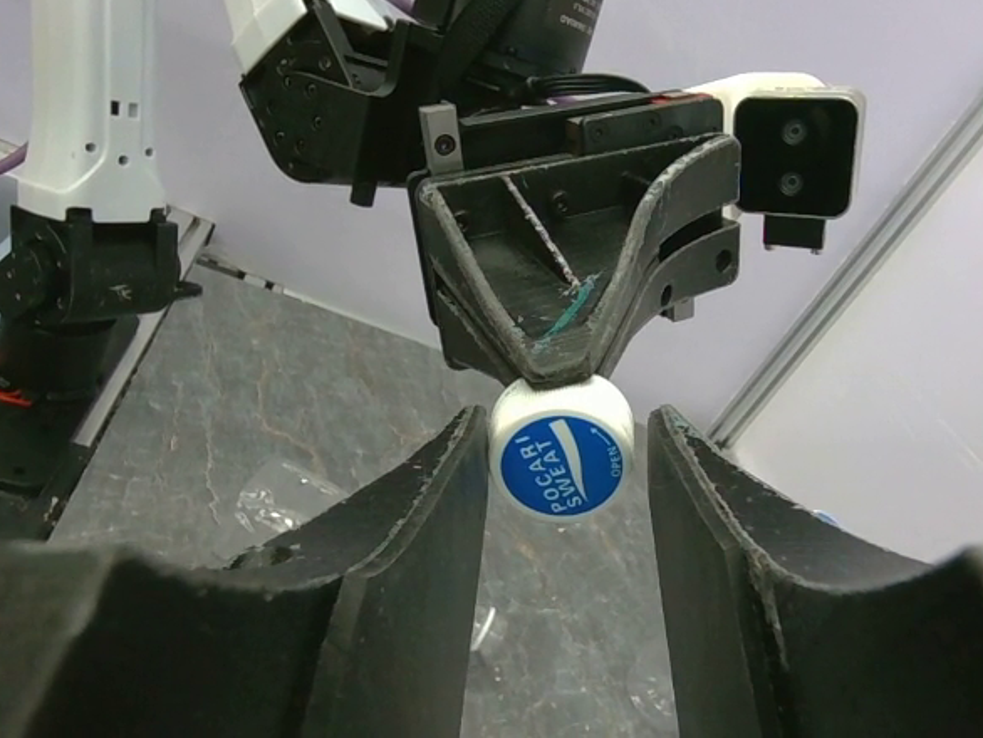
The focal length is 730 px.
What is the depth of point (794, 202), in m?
0.261
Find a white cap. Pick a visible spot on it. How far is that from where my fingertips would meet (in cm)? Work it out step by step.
Where the fingertips would meet: pixel (567, 419), depth: about 15.0 cm
White cap: pixel (561, 428), depth: about 14.1 cm
Ahead = object depth - fingertip depth = 14.1 - 15.0 = -0.9 cm
Right of the fingertips: about -0.1 cm
Down from the fingertips: about 0.1 cm
Straight-line distance = sqrt(ahead^2 + right^2 + down^2) = sqrt((-0.9)^2 + (-0.1)^2 + 0.1^2) = 0.9 cm
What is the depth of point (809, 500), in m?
0.893
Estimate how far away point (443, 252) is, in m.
0.191
